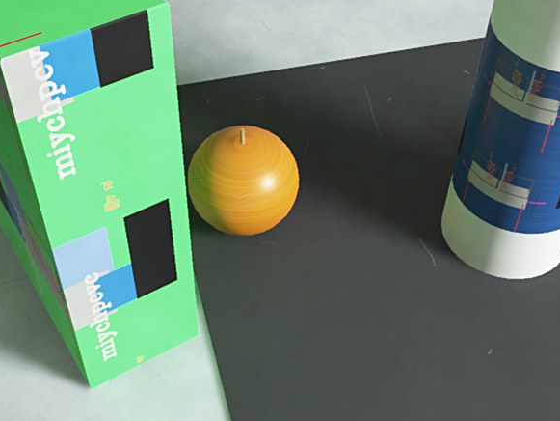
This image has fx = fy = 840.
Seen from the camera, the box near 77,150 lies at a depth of 0.33 meters.
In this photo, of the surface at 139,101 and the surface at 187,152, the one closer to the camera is the surface at 139,101.
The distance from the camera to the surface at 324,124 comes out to 0.59 meters.
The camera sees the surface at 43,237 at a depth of 0.37 meters.
